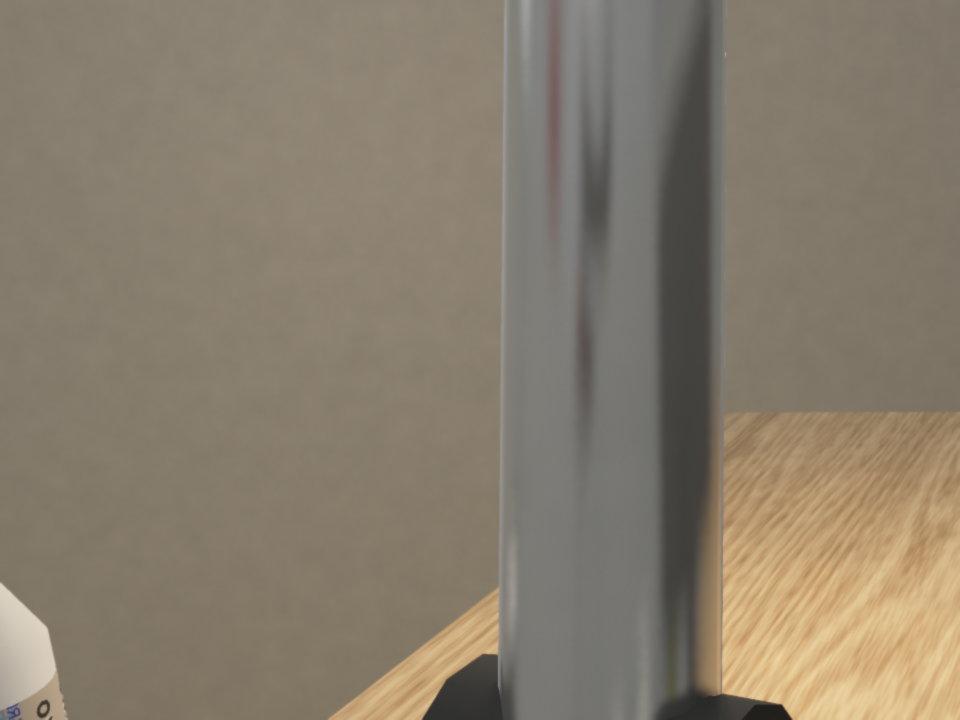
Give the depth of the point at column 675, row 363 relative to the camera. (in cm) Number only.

33.6

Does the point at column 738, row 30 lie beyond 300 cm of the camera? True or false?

false

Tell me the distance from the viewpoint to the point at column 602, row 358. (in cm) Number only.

33.3

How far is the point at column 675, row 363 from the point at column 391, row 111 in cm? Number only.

214.6

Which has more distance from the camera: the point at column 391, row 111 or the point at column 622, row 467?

point at column 391, row 111

